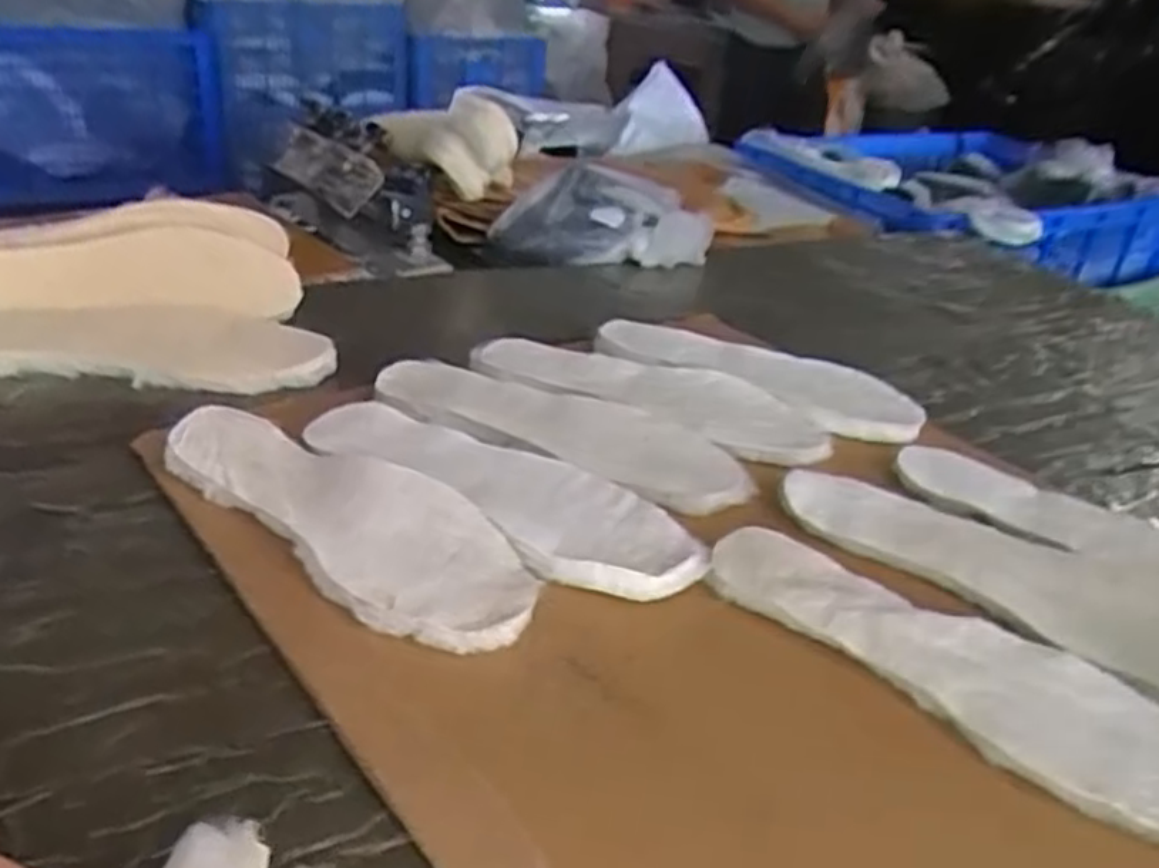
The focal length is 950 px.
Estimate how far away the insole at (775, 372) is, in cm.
79.8
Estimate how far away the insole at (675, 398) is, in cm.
74.3
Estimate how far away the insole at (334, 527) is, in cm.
56.2
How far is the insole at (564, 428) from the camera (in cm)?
67.9
